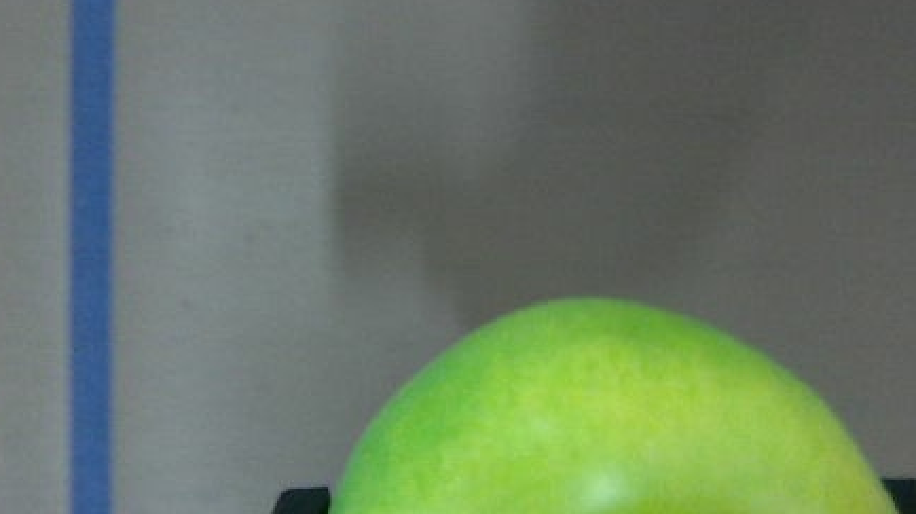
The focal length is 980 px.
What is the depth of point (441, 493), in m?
0.128
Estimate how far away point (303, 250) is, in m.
0.241
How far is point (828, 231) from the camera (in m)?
0.256
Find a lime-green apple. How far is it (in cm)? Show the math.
Pixel: (601, 485)
Edge pixels: (339, 482), (878, 482)
Apparent span = 878 - 339 = 539 px
Physical span ≈ 7.6 cm
Distance = focal length × physical span / apparent span = 980 × 7.6 / 539 = 13.8 cm
